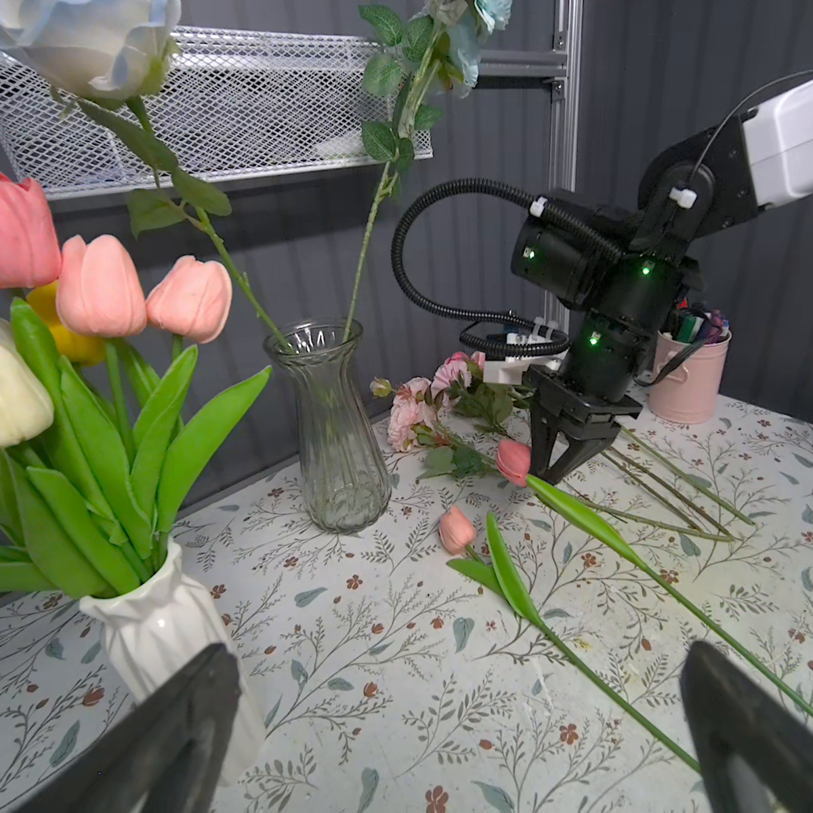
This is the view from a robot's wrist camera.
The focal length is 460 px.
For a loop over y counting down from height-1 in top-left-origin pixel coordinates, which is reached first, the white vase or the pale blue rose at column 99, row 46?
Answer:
the white vase
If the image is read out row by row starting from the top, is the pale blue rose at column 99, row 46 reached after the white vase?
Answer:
no
